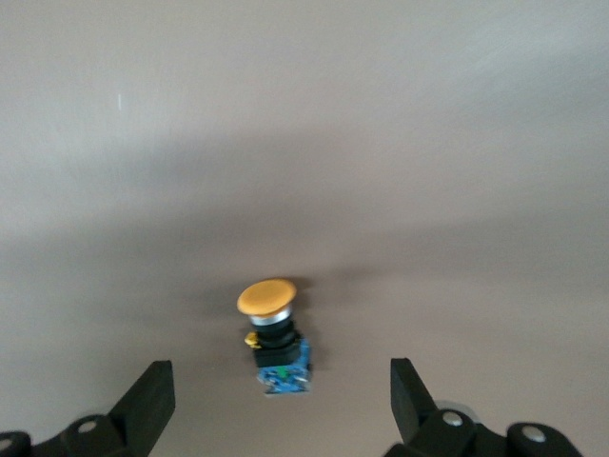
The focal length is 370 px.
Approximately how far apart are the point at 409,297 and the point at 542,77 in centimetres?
15.6

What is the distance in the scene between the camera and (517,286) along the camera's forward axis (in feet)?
0.809

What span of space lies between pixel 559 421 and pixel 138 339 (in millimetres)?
331

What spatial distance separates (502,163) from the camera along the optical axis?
224mm

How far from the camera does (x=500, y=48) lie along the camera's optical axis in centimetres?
20.5

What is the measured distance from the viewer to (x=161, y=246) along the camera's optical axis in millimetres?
267

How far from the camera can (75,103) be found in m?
0.243

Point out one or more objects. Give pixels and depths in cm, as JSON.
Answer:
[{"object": "button", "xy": [273, 335], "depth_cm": 24.6}]

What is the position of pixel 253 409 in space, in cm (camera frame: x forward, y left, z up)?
(30.4, 4.4, -14.9)

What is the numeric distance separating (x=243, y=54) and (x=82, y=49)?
10.5 cm

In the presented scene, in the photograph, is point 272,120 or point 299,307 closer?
point 272,120

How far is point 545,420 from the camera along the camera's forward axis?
27.4 centimetres

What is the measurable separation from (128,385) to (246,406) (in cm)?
10.2

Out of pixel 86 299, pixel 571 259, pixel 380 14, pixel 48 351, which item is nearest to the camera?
pixel 380 14

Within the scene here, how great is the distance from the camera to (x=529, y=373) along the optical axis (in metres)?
0.265

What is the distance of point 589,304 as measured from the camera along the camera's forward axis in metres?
0.244

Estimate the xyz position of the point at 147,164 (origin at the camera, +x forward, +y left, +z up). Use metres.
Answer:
(0.250, 0.108, 0.045)
